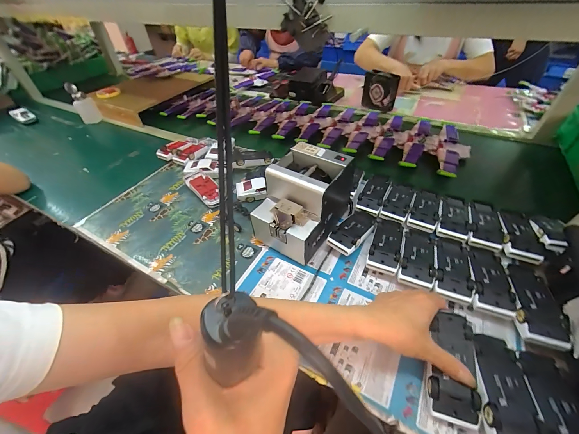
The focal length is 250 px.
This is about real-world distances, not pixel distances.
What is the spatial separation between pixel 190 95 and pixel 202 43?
1.210 metres

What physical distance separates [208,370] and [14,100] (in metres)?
1.738

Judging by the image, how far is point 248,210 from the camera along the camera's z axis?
0.572 metres

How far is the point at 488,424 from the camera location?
0.276 metres

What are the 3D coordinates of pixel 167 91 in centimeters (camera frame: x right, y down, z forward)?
(-58.0, -59.6, 116.7)

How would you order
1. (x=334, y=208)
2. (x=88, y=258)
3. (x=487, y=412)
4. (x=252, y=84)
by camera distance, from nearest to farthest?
(x=487, y=412) → (x=334, y=208) → (x=88, y=258) → (x=252, y=84)

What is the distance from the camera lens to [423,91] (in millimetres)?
1002

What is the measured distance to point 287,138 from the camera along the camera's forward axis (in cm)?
78.8

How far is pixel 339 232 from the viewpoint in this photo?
18.67 inches

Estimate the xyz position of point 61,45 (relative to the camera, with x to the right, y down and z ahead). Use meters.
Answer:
(-1.464, -1.098, 1.571)

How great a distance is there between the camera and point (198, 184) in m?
0.620

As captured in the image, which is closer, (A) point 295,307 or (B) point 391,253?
(A) point 295,307

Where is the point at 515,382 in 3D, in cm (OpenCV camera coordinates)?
(27.7, 20.2, 30.0)

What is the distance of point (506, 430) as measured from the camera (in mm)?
270

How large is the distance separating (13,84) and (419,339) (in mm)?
1880

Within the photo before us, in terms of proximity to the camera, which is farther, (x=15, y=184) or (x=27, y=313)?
(x=15, y=184)

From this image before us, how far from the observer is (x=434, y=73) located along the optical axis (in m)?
0.987

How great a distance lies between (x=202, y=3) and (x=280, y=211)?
19.66 inches

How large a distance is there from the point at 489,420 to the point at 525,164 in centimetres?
82.9

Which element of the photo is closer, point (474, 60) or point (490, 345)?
point (490, 345)

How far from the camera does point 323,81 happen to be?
0.959 m

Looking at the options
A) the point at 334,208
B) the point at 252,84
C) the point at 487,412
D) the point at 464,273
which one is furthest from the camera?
the point at 252,84

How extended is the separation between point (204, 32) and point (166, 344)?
2.316 metres
